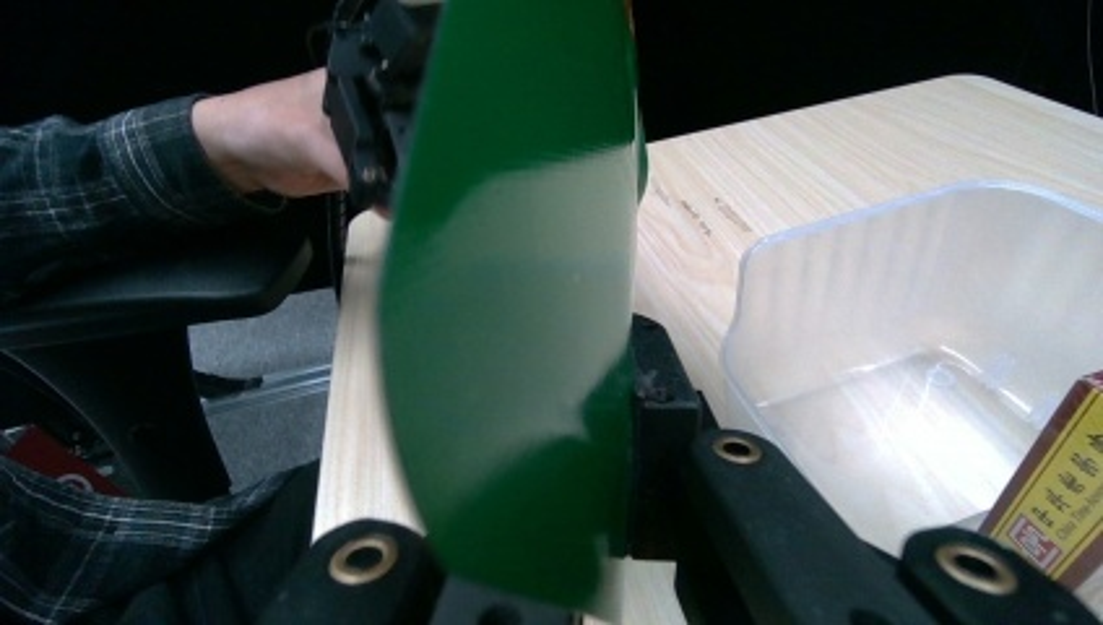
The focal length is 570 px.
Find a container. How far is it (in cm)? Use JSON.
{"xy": [914, 342], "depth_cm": 28.4}
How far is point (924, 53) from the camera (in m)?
1.023
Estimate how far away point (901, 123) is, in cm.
48.1
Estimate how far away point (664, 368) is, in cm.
8.6
